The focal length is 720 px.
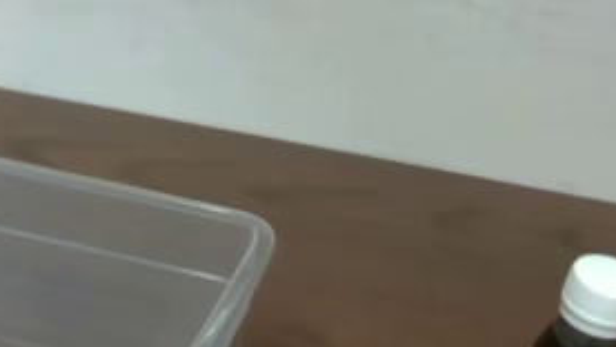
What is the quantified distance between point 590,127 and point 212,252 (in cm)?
38.1

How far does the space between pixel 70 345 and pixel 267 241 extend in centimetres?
13.0

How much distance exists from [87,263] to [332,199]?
26.2cm

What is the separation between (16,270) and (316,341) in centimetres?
16.0

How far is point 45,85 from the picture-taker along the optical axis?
2.123 ft

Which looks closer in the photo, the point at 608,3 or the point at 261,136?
the point at 608,3

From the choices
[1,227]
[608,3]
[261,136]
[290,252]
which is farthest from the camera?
[261,136]

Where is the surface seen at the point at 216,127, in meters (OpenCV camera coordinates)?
(-0.079, -0.038, 0.643)

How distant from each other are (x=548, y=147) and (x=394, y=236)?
6.41 inches

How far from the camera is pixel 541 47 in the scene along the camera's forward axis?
554mm

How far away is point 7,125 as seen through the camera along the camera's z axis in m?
0.616

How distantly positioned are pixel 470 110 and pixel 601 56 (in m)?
0.105

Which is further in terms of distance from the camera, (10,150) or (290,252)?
(10,150)

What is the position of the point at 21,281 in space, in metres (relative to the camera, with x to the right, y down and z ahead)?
(-0.133, 0.051, 0.335)

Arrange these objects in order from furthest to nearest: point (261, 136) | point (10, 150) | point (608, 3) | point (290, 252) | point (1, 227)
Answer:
point (261, 136) > point (10, 150) > point (608, 3) > point (290, 252) > point (1, 227)

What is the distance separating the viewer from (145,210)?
303 mm

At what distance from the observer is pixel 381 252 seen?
1.619 ft

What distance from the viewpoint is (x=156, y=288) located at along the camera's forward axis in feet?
1.049

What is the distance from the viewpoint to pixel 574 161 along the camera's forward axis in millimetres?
583

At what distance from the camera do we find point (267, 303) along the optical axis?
0.426m

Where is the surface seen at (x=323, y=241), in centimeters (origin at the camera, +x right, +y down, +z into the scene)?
(1.1, 4.8, 49.8)

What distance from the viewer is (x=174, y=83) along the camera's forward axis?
62.1 cm
